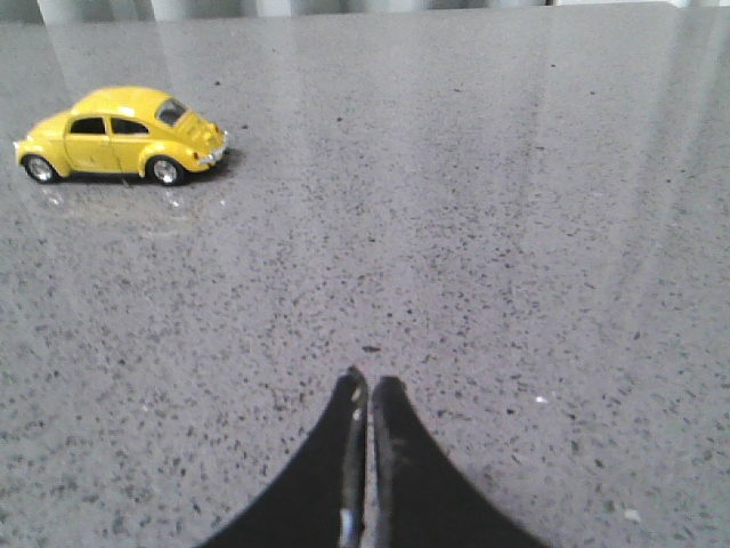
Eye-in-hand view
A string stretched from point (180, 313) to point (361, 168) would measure 0.133 metres.
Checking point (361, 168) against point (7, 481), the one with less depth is point (7, 481).
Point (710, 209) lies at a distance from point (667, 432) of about 0.137 metres.
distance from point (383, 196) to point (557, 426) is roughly 0.146 metres
